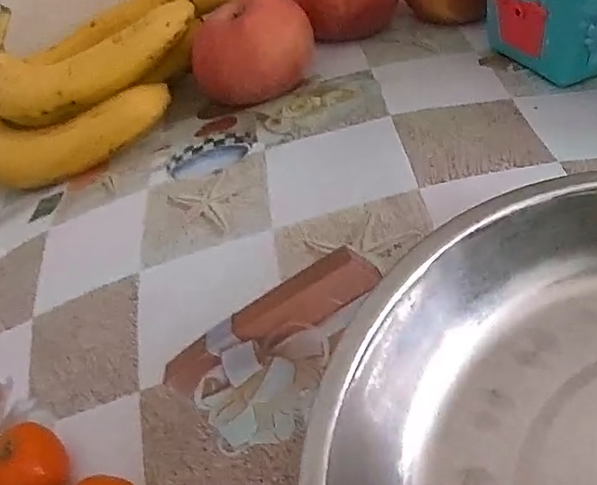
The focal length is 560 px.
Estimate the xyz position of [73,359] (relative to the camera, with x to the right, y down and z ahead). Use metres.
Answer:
(-0.105, 0.045, 0.236)

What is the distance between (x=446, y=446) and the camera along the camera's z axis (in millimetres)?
162

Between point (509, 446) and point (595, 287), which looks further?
point (595, 287)

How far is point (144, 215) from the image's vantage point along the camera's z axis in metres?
0.28

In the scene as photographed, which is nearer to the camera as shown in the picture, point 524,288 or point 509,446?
point 509,446

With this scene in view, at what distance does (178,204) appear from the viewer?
11.09 inches

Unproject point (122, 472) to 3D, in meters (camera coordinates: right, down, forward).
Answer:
(-0.072, 0.081, 0.193)

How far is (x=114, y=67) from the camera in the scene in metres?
0.32

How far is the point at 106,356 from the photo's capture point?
231mm

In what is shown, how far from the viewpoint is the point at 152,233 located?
0.893ft

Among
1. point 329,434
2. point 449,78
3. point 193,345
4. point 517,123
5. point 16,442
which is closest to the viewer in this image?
point 329,434

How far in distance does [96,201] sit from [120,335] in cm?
10.5

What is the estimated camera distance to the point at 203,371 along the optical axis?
8.27 inches

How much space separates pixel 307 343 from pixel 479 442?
7.4 cm

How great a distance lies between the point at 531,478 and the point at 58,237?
0.888 ft

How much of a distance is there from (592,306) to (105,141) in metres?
0.28

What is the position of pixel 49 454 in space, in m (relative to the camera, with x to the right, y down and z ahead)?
(-0.100, 0.070, 0.186)

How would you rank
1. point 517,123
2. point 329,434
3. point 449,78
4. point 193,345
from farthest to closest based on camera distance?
point 449,78, point 517,123, point 193,345, point 329,434

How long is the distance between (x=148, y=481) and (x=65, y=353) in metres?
0.08

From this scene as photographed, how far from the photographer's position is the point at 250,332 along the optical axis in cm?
21.6

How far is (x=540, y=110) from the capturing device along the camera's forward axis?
0.27 metres

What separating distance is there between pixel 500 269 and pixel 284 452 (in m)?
0.10

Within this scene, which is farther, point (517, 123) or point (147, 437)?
point (517, 123)
